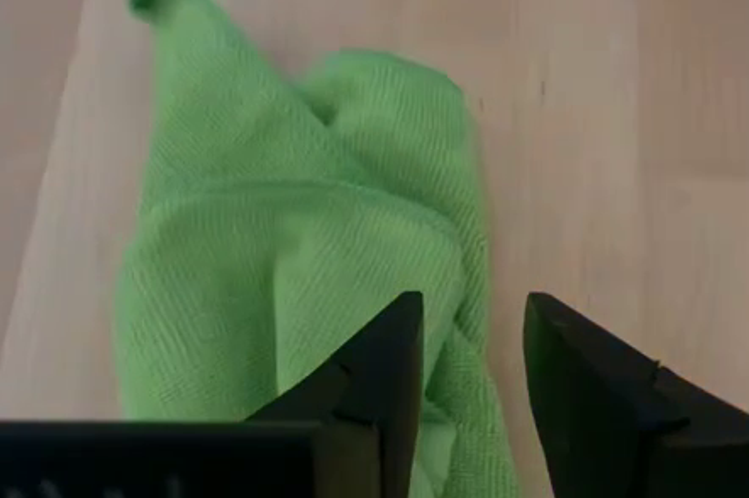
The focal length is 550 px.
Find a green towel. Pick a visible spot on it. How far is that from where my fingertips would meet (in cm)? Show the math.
Where the fingertips would meet: pixel (476, 322), depth ≈ 11.0 cm
Green towel: pixel (312, 209), depth ≈ 16.5 cm
Forward = object depth - fingertip depth = 16.5 - 11.0 = 5.5 cm
Right of the fingertips ≈ -4.4 cm
Down from the fingertips ≈ -2.4 cm
Distance = sqrt(forward^2 + right^2 + down^2) = sqrt(5.5^2 + (-4.4)^2 + (-2.4)^2) = 7.4 cm
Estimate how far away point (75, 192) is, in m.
0.215
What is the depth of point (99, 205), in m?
0.213
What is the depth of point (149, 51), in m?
0.227
